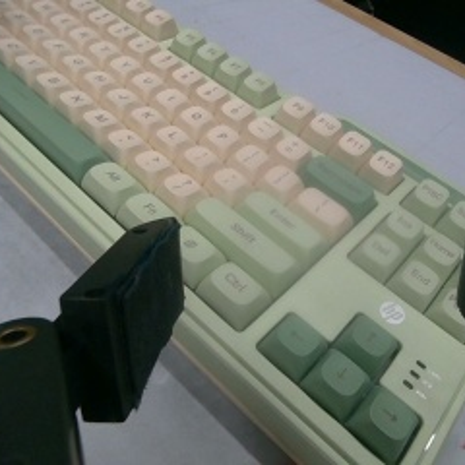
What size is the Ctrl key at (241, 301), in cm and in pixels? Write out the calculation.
Real span ≈ 2.2 cm
Edge pixels: (212, 274), (257, 316)
Span in pixels = sqrt((257 - 212)^2 + (316 - 274)^2) = 62 px
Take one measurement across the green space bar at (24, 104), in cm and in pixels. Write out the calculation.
Real span ≈ 1.7 cm
Edge pixels: (10, 120), (35, 93)
Span in pixels = sqrt((35 - 10)^2 + (120 - 93)^2) = 37 px
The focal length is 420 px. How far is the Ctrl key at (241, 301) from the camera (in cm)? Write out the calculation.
Depth = focal length * real span / span in pixels = 420 * 2.2 / 62 = 14.9 cm
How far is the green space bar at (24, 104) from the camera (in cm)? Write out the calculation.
Depth = focal length * real span / span in pixels = 420 * 1.7 / 37 = 19.3 cm
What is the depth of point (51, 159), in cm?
18.4
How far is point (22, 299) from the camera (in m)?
0.16
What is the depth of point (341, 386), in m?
0.13
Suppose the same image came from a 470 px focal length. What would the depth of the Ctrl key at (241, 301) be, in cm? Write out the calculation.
Depth = focal length * real span / span in pixels = 470 * 2.2 / 62 = 16.7 cm
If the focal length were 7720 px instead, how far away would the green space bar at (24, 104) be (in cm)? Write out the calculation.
Depth = focal length * real span / span in pixels = 7720 * 1.7 / 37 = 354.7 cm
